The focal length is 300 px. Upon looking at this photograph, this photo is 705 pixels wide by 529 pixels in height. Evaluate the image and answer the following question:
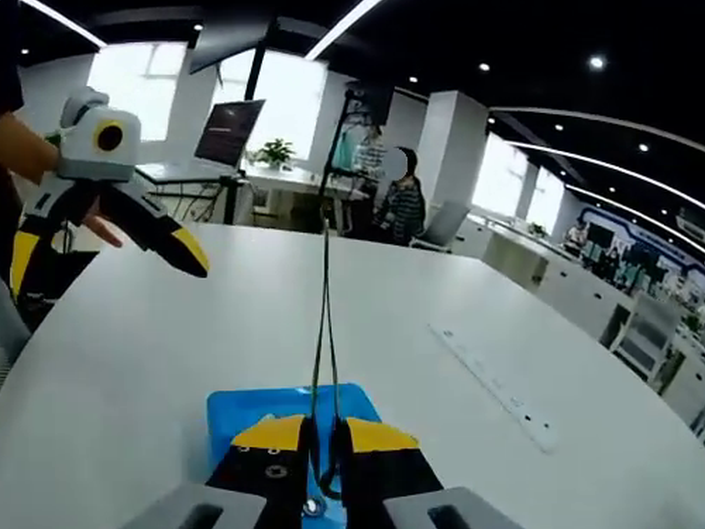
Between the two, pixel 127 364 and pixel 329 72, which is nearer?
pixel 127 364

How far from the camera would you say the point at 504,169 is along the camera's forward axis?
5.004 metres

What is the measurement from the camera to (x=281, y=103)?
3866 millimetres

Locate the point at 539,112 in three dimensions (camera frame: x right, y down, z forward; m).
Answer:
(2.746, -2.240, 3.290)

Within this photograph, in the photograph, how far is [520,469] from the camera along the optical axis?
0.712 ft

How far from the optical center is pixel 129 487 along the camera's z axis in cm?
11.6

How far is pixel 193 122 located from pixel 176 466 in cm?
456.1

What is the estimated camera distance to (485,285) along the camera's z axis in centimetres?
81.9

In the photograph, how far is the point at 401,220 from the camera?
2.187 meters

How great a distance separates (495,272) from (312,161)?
151.21 inches

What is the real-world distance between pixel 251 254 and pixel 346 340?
1.005 ft

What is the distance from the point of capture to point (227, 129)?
83.5cm

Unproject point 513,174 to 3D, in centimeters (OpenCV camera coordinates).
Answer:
(322.9, -182.6, 513.0)

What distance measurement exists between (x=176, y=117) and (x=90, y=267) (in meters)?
4.262

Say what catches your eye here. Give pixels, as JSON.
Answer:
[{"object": "small ring", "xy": [313, 505]}]

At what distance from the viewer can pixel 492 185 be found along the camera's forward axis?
4.986 m

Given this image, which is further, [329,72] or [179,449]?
[329,72]

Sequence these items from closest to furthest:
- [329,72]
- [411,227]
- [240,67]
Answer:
[411,227], [240,67], [329,72]
